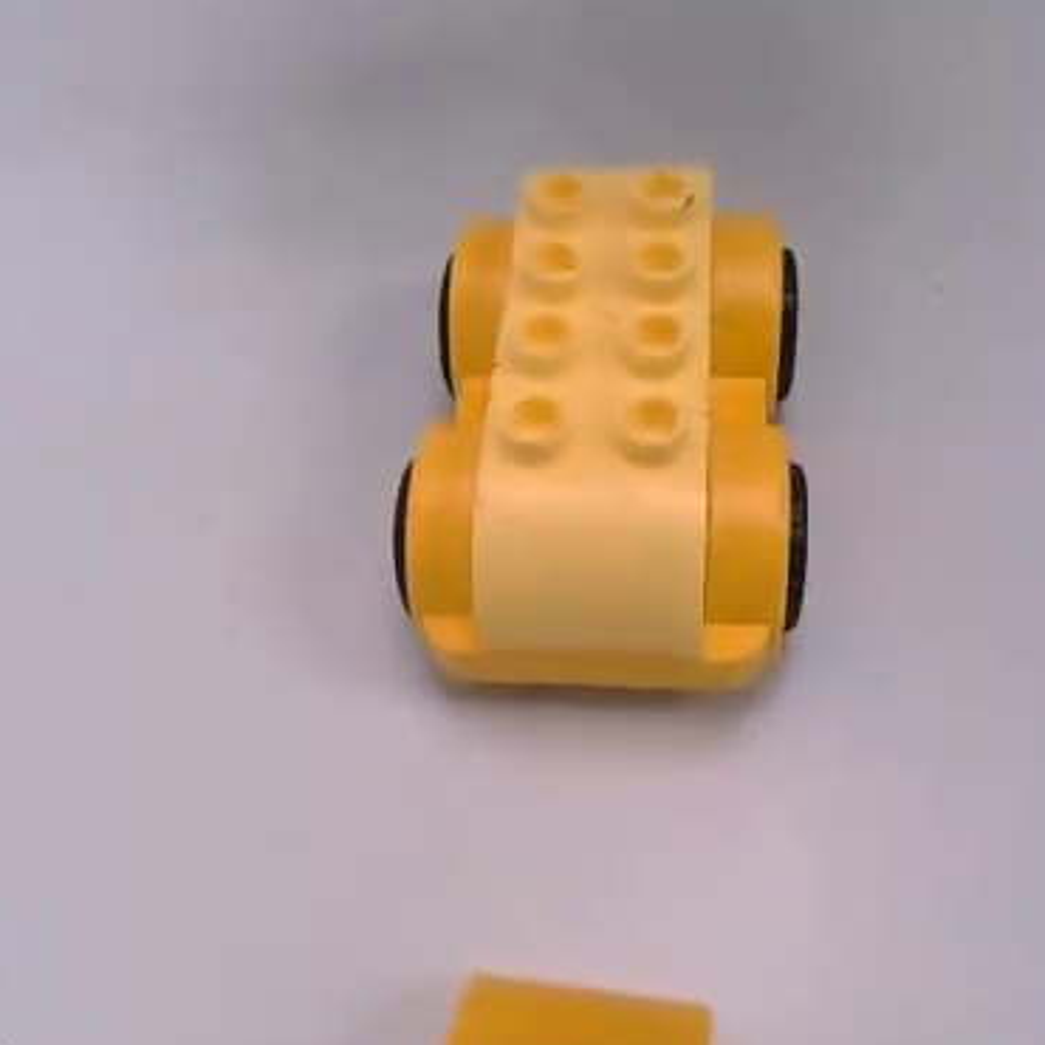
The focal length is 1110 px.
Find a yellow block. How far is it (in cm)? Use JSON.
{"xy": [588, 498], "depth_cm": 15.0}
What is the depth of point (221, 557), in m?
0.199
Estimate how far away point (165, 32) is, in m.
0.291
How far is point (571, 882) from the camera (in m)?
0.163
